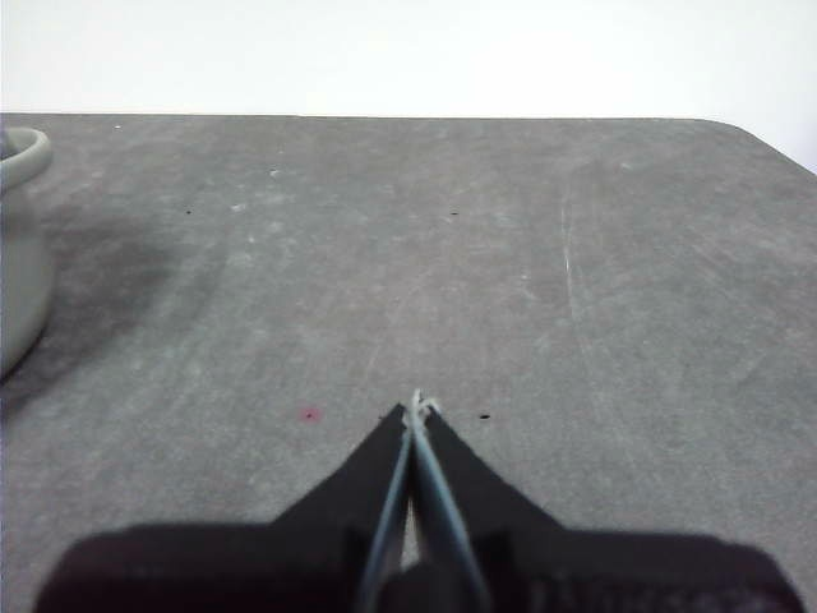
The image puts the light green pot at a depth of 0.294 m.
